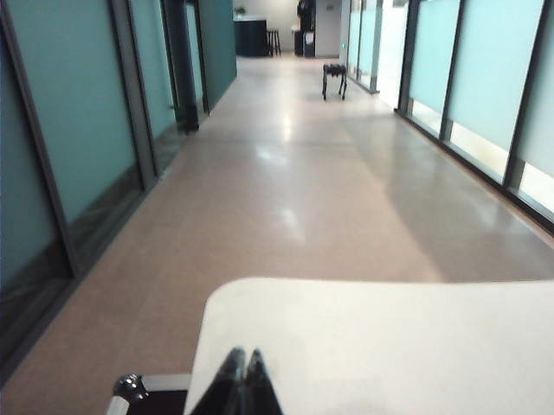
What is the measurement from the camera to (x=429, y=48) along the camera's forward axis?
3.331 m

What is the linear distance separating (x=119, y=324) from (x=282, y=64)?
5875 mm

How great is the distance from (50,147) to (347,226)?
4.818 ft

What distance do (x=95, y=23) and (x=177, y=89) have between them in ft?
5.717

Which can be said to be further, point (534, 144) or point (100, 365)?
point (534, 144)

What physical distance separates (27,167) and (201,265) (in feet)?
2.671

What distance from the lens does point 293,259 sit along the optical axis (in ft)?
6.180

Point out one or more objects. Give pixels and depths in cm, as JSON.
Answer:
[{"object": "corridor floor", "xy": [286, 172], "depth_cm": 294.3}]

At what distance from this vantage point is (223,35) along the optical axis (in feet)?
16.971

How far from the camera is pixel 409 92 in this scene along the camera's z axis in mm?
3913

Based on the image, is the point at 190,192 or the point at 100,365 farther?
the point at 190,192

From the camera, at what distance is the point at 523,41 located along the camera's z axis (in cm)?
217.1

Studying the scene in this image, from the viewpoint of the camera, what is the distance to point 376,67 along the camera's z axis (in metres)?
4.910

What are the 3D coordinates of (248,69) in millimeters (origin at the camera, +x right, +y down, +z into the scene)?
(-586, -2251, 6361)

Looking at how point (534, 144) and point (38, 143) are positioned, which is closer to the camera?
point (38, 143)

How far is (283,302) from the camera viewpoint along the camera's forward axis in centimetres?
40.0

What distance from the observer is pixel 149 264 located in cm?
188.8

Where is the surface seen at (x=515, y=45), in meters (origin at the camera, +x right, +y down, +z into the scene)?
(1.311, -0.928, 2.236)
